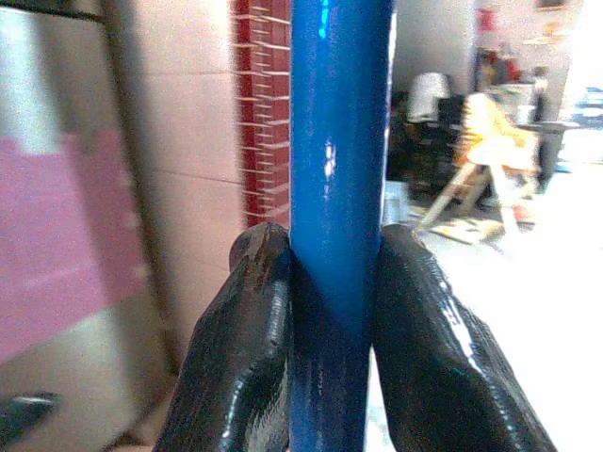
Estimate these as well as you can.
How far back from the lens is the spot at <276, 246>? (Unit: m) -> About 0.082 metres.
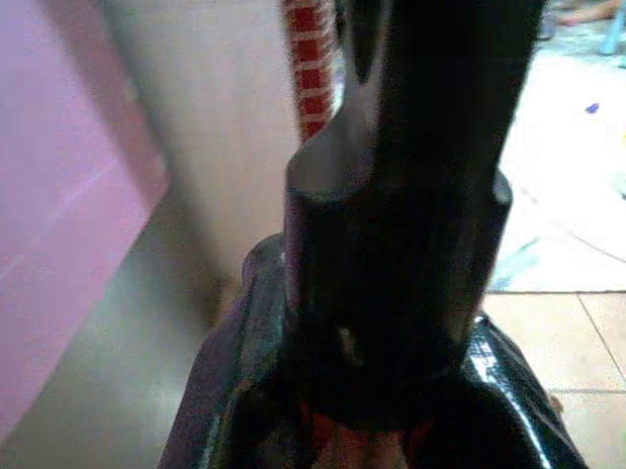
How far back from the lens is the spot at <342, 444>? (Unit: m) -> About 0.065 metres.
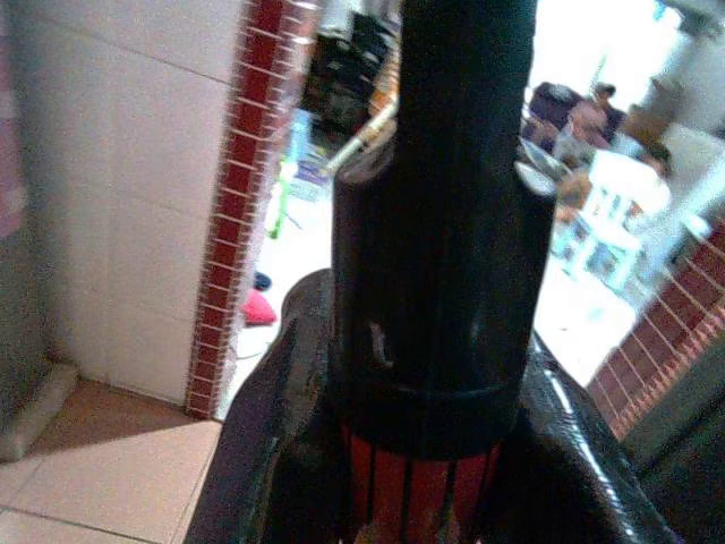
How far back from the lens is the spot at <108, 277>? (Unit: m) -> About 0.908 metres.
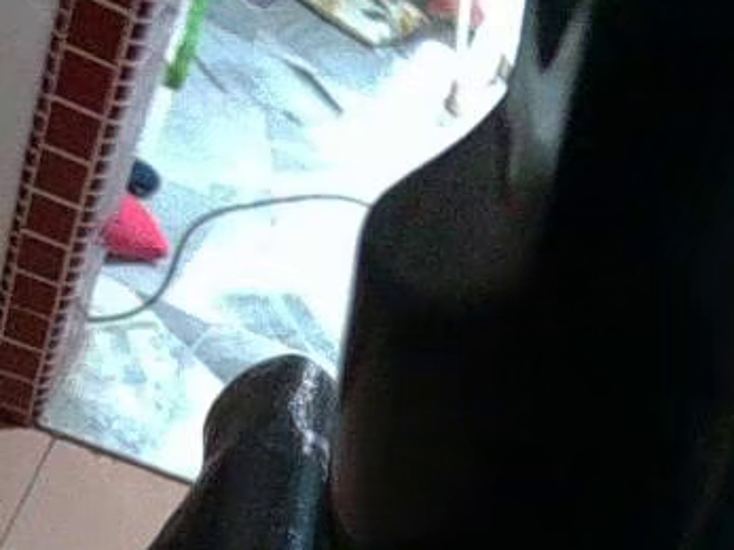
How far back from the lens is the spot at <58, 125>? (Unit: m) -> About 0.795 metres.
